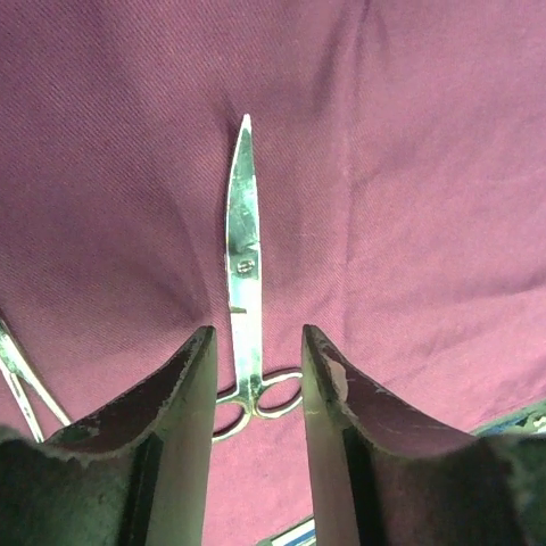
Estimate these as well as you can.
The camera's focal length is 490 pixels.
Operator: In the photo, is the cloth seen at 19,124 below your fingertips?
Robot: no
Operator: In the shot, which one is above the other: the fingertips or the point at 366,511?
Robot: the fingertips
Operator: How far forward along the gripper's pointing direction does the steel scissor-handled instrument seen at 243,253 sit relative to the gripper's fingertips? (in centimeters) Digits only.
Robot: 1.4
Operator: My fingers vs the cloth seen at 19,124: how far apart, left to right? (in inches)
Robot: left: 1.8
